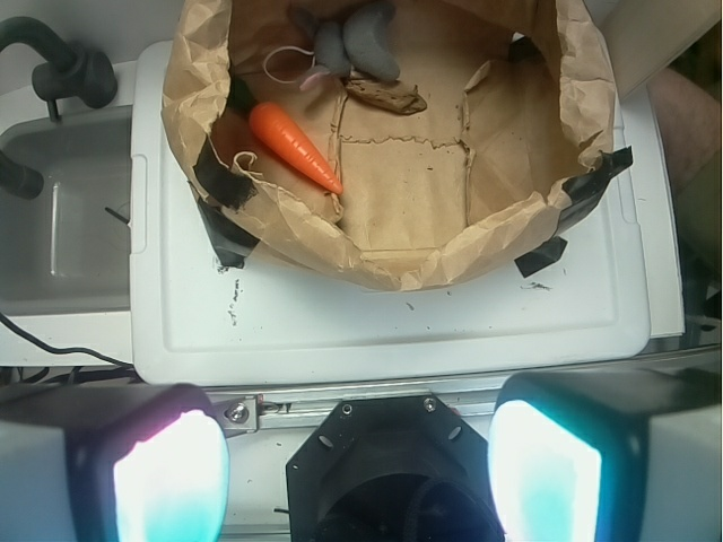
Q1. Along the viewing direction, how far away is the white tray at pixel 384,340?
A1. Approximately 29.4 cm

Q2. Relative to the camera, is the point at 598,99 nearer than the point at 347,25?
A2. Yes

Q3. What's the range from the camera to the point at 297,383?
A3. Approximately 29.3 cm

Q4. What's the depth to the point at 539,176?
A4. Approximately 30.1 cm

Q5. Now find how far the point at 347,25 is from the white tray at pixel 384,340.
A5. Approximately 24.3 cm

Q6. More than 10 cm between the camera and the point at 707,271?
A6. Yes

